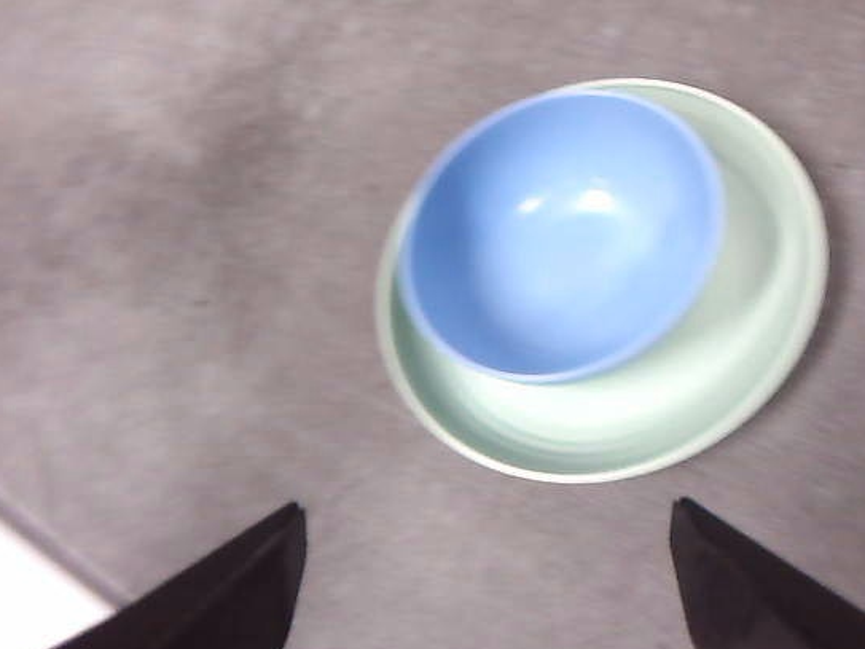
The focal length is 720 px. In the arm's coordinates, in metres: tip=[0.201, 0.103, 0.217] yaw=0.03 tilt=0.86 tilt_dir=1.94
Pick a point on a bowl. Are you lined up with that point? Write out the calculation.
Bowl: pixel (563, 235)
Where the gripper would land if lowered straight down: (658, 615)
Error right in the image ≈ -0.031 m
Error up in the image ≈ 0.183 m
Image right, in the arm's axes = (cos(yaw), sin(yaw)) = (cos(0.03), sin(0.03)) = (1.000, 0.030)
Image up, in the arm's axes = (-sin(yaw), cos(yaw)) = (-0.030, 1.000)
Move = error right · image right + error up · image up = -0.031 · (1.000, 0.030) + 0.183 · (-0.030, 1.000) = (-0.036, 0.182) m
New position = tip + move = (0.201, 0.103) + (-0.036, 0.182) = (0.165, 0.285) m
Distance to move = √((-0.036)² + 0.182²) = 0.186 m
Lined up (within 0.02 m)? 0.186 ≥ 0.02, so no
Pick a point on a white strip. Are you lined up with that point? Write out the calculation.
White strip: pixel (11, 600)
Where the gripper would land if lowered straight down: (658, 615)
Error right in the image ≈ -0.348 m
Error up in the image ≈ 0.011 m
Image right, in the arm's axes = (cos(yaw), sin(yaw)) = (cos(0.03), sin(0.03)) = (1.000, 0.030)
Image up, in the arm's axes = (-sin(yaw), cos(yaw)) = (-0.030, 1.000)
Move = error right · image right + error up · image up = -0.348 · (1.000, 0.030) + 0.011 · (-0.030, 1.000) = (-0.348, 0.001) m
New position = tip + move = (0.201, 0.103) + (-0.348, 0.001) = (-0.147, 0.104) m
Distance to move = √((-0.348)² + 0.001²) = 0.348 m
Lined up (within 0.02 m)? 0.348 ≥ 0.02, so no
